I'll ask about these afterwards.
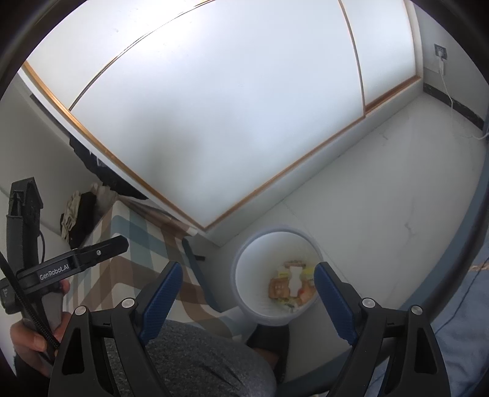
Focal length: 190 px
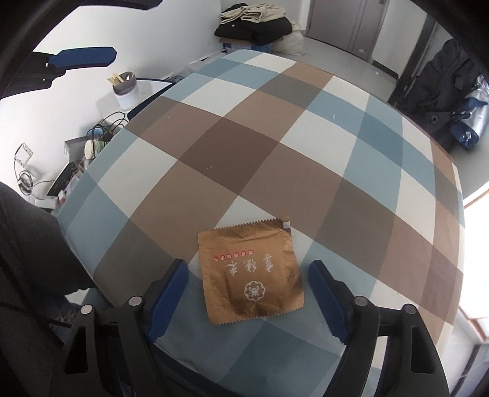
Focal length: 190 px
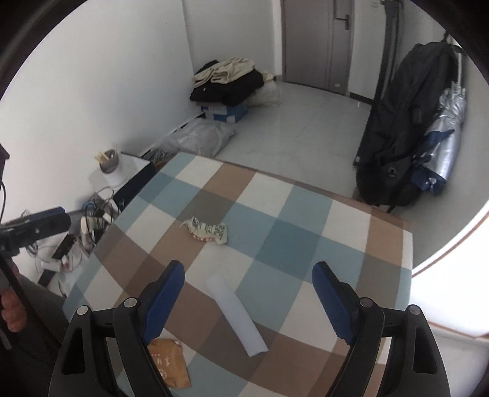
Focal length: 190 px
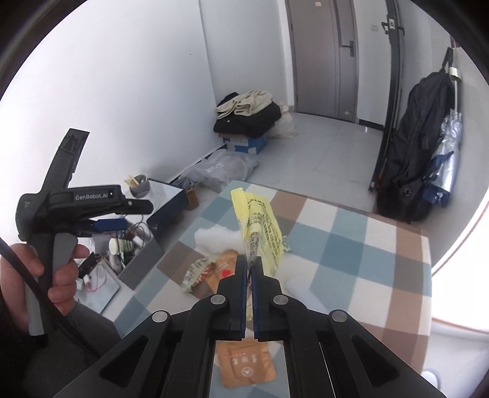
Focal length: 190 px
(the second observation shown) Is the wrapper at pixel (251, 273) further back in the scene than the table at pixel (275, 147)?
No.
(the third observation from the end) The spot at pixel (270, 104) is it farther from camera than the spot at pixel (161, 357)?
Yes.
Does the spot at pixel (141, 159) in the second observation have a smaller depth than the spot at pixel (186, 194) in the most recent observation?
Yes.
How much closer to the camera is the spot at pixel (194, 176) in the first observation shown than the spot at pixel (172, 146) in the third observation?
443 millimetres.
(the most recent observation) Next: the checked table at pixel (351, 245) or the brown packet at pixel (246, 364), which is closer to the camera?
The brown packet.
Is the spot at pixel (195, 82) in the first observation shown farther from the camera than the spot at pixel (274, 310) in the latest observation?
Yes.
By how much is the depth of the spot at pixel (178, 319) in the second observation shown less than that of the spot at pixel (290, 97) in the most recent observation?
2058 millimetres.
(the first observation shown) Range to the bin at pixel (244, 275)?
About 419 millimetres.
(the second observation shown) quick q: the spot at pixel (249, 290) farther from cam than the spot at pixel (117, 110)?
No.
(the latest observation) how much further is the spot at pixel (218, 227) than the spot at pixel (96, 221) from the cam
About 124 millimetres.
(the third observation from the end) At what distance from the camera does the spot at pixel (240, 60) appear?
About 225 millimetres.
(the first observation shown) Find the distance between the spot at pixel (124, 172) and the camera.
About 369 millimetres.
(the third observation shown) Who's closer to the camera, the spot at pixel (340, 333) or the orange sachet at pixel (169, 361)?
The spot at pixel (340, 333).
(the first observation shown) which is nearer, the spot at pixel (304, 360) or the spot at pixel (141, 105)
The spot at pixel (141, 105).
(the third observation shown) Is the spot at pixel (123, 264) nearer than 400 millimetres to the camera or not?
Yes.
